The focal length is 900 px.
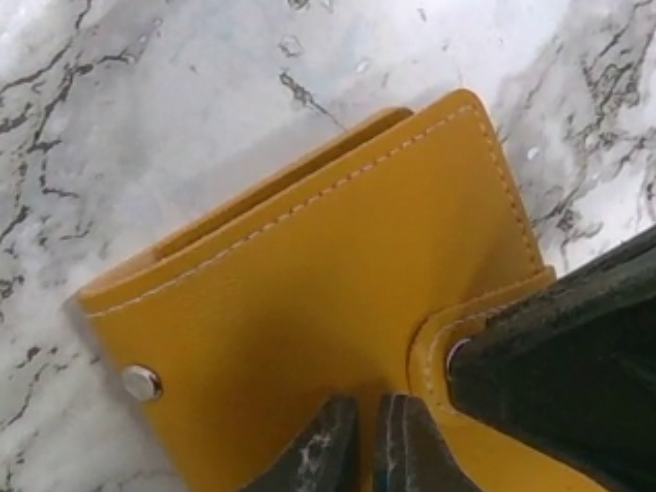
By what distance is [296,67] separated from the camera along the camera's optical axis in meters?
0.163

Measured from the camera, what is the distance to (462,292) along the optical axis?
0.537 ft

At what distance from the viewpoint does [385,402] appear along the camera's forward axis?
0.147 metres

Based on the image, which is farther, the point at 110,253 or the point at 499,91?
the point at 499,91

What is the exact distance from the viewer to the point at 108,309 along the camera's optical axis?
14.0 centimetres

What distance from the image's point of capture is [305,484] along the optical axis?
0.330 feet

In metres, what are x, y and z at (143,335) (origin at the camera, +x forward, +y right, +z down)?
(0.140, -0.028, 0.014)

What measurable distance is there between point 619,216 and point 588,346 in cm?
8.7

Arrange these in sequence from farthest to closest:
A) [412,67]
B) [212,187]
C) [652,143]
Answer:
[652,143] → [412,67] → [212,187]

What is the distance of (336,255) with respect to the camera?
0.497ft

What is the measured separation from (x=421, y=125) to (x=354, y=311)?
0.035m

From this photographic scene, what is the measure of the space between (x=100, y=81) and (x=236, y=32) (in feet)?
0.084

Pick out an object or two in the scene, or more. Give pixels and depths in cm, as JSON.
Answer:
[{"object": "snap stud", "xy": [139, 383], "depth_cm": 14.0}]

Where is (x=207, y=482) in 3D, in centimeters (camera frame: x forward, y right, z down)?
(14.6, -1.9, 3.9)

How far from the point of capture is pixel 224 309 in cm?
14.4

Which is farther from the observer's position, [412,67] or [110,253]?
[412,67]

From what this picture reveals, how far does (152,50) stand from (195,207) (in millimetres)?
26

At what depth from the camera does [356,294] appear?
0.153 meters
